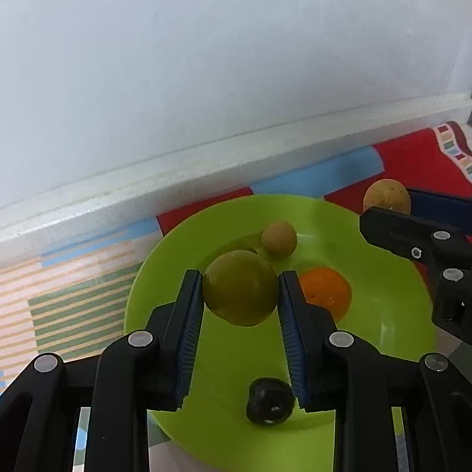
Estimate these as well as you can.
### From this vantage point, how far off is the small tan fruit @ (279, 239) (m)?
Looks like 0.236m.

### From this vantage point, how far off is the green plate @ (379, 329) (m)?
Looks like 0.203m.

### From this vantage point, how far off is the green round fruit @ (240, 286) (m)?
Looks like 0.101m.

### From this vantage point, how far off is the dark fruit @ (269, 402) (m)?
Looks like 0.150m.

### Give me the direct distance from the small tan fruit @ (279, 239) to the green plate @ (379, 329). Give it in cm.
Best guess: 10.2cm.

